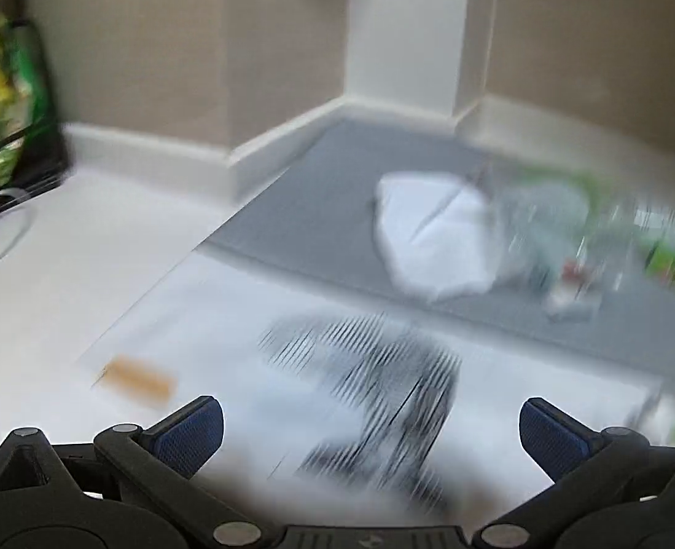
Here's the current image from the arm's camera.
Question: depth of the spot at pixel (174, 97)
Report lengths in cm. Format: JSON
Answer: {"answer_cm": 40.9}

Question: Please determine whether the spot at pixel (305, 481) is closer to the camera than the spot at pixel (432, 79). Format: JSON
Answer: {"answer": true}

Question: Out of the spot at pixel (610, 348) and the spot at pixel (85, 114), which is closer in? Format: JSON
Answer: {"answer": "spot at pixel (610, 348)"}

